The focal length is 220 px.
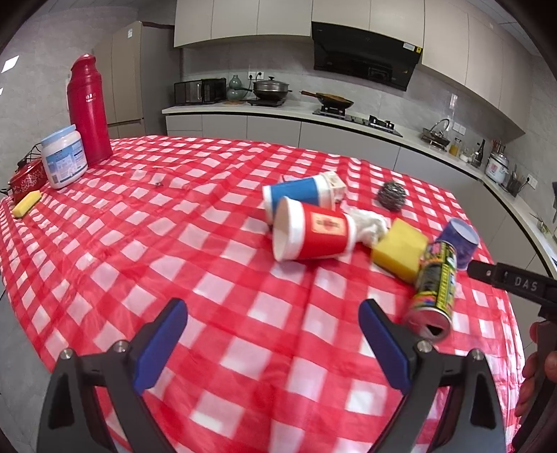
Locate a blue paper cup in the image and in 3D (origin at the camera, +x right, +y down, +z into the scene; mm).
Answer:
(298, 192), at (24, -41, 261)

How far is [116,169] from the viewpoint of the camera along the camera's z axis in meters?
0.43

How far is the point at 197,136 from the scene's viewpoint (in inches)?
68.87

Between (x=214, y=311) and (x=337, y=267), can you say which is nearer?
(x=214, y=311)

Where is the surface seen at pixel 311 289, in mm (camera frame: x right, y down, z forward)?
(34, 63, 212)

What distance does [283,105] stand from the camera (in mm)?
1721

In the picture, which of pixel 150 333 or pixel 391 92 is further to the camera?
pixel 391 92

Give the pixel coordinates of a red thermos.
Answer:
[88,110]

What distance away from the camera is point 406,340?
70mm

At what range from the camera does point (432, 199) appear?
0.44 metres

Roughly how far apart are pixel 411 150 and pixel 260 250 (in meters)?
1.61

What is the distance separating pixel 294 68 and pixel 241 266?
2098mm

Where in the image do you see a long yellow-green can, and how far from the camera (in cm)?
[434, 285], 17.1 cm

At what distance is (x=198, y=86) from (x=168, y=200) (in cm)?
184.3

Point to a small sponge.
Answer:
[26, 205]

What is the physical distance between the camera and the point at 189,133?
5.736ft

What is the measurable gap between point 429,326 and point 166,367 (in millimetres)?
237

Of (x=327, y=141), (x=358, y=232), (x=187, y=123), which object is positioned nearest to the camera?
(x=358, y=232)

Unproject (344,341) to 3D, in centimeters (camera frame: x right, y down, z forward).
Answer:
(6.1, 10.2, 17.1)

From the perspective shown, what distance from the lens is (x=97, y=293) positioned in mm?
172

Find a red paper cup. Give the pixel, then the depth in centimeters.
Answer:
(313, 234), 21.2 centimeters

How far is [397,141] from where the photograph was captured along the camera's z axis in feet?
4.47

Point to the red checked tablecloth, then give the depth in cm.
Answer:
(169,246), 24.3 cm
